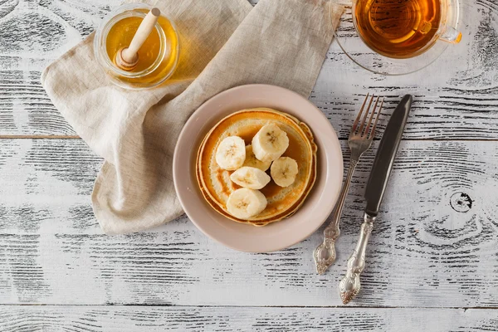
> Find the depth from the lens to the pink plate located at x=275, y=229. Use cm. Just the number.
82.0
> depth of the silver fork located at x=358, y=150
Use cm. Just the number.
84.6
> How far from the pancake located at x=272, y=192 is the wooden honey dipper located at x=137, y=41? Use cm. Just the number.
20.9
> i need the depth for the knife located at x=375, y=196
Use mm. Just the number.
844
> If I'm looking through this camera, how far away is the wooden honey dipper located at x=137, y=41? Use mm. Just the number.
773
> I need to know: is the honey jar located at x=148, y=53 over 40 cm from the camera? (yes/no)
Yes.
